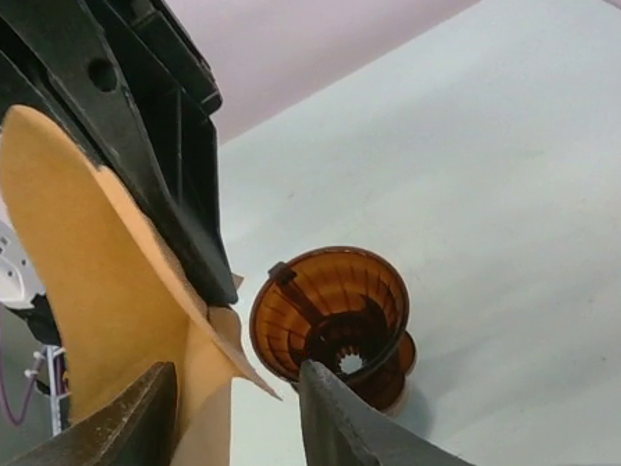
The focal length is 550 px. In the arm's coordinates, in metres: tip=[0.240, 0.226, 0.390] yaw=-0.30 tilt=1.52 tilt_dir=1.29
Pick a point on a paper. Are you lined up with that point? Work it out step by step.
Paper: at (128, 310)
Going straight down, the gripper lands at: (237, 372)
Gap right in the picture ≈ -0.024 m
Gap up in the picture ≈ 0.013 m
Picture right, in the arm's axes = (cos(yaw), sin(yaw)) = (cos(-0.30), sin(-0.30)) = (0.955, -0.296)
Picture up, in the arm's axes = (-sin(yaw), cos(yaw)) = (0.296, 0.955)
Move = gap right · picture right + gap up · picture up = -0.024 · (0.955, -0.296) + 0.013 · (0.296, 0.955) = (-0.019, 0.020) m
Goal = tip + move = (0.240, 0.226) + (-0.019, 0.020) = (0.221, 0.246) m
Length of the move = √((-0.019)² + 0.020²) = 0.028 m
Lined up (within 0.02 m)? 0.028 ≥ 0.02, so no
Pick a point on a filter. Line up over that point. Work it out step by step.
Filter: at (329, 306)
Going straight down, the gripper lands at: (237, 372)
Gap right in the picture ≈ -0.009 m (as if seen from straight overhead; perspective puts the point's pixel right of the landing spot)
Gap up in the picture ≈ 0.167 m
Picture right, in the arm's axes = (cos(yaw), sin(yaw)) = (cos(-0.30), sin(-0.30)) = (0.955, -0.296)
Picture up, in the arm's axes = (-sin(yaw), cos(yaw)) = (0.296, 0.955)
Move = gap right · picture right + gap up · picture up = -0.009 · (0.955, -0.296) + 0.167 · (0.296, 0.955) = (0.041, 0.162) m
Goal = tip + move = (0.240, 0.226) + (0.041, 0.162) = (0.281, 0.388) m
Length of the move = √(0.041² + 0.162²) = 0.167 m
Lined up before the move (within 0.02 m)? 0.167 ≥ 0.02, so no
